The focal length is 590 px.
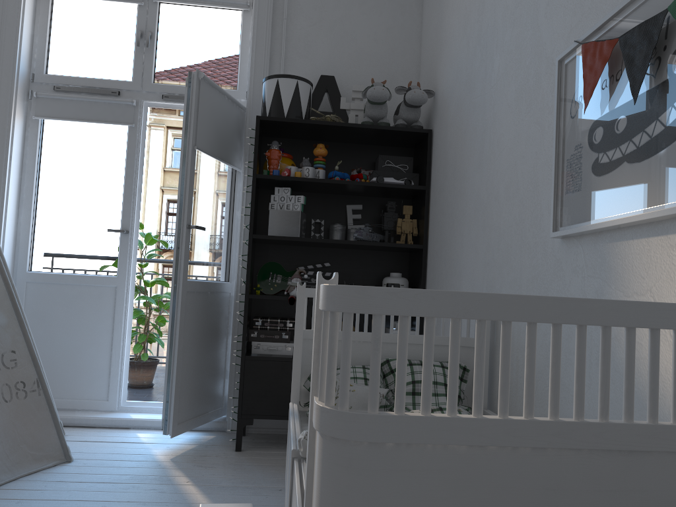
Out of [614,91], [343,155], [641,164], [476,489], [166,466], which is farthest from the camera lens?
[343,155]

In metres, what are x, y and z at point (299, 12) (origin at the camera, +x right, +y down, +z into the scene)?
(-0.23, -1.44, 3.42)

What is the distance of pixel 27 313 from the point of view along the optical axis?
332cm

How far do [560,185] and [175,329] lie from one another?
1.97 m

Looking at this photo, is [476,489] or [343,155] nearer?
[476,489]

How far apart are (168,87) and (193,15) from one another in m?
0.47

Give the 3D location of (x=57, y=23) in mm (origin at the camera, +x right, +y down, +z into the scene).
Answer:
(-1643, -1374, 3424)

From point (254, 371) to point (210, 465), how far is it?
1.58ft

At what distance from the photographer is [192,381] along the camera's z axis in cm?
298

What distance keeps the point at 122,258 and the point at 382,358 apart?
6.40ft

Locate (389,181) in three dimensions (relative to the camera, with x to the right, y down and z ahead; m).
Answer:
(0.27, -0.40, 3.05)

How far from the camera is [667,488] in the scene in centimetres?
70

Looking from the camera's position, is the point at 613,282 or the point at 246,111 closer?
the point at 613,282

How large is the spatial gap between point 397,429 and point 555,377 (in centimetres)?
20

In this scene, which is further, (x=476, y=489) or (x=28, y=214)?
(x=28, y=214)

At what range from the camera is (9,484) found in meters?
2.25

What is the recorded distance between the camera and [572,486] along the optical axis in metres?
0.69

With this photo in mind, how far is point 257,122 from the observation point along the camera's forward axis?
297 cm

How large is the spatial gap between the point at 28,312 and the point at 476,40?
2771mm

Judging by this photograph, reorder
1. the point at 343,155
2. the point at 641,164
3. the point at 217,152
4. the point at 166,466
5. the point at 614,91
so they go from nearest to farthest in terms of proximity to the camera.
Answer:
the point at 641,164 < the point at 614,91 < the point at 166,466 < the point at 217,152 < the point at 343,155

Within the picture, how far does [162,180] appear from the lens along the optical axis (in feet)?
83.2

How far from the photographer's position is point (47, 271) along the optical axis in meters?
3.35

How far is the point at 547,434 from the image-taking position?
682 millimetres
